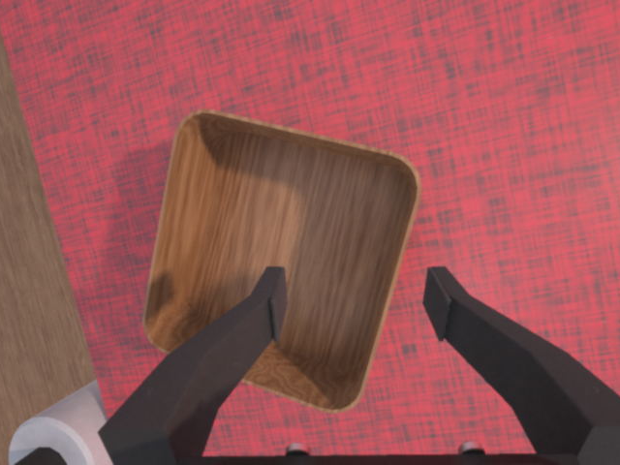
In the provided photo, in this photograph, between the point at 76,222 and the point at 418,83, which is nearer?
the point at 418,83

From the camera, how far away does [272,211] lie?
0.730 ft

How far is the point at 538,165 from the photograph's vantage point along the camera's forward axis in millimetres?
176

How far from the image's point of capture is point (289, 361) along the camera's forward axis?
0.21 m

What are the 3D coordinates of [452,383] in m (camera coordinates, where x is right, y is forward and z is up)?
(0.101, 0.202, -0.106)

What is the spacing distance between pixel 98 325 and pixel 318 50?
0.938 feet

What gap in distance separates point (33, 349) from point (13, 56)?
136.6 centimetres

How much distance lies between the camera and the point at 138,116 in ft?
0.81

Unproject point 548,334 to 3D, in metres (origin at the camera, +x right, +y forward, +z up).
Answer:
(0.158, 0.182, -0.067)

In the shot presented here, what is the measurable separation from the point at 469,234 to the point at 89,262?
303 millimetres

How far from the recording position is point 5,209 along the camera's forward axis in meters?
1.20

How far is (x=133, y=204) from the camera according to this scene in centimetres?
25.7

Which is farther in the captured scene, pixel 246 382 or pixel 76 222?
pixel 76 222

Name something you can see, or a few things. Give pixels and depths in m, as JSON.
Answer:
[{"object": "tray", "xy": [293, 225], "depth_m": 0.219}]

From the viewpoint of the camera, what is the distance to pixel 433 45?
187mm

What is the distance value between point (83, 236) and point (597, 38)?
1.290 ft

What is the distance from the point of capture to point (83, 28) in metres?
0.25
